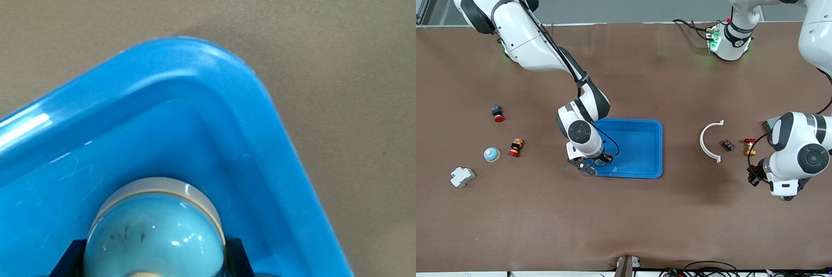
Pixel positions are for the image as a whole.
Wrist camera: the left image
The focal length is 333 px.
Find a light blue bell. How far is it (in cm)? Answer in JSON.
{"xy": [154, 260], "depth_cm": 12.0}
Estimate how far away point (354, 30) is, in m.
0.141
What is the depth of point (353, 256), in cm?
16.2
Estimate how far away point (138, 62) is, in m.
0.113
